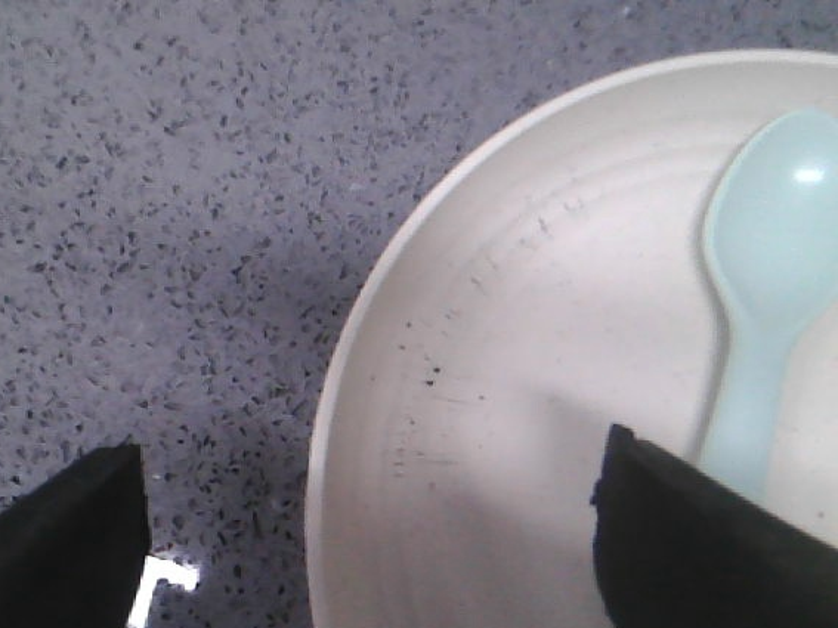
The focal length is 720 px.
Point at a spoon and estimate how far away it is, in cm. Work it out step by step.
Location: (770, 228)
Edges: (765, 475), (772, 123)
Size in the image = √((772 - 765)² + (475 - 123)²) = 352 px
Physical size ≈ 8.0 cm
Distance = focal length × physical size / size in the image = 720 × 8.0 / 352 = 16.4 cm
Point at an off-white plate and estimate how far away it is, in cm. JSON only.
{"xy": [537, 311], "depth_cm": 17.1}
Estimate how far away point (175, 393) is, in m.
0.171
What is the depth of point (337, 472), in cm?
16.1
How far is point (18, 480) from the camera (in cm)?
16.7
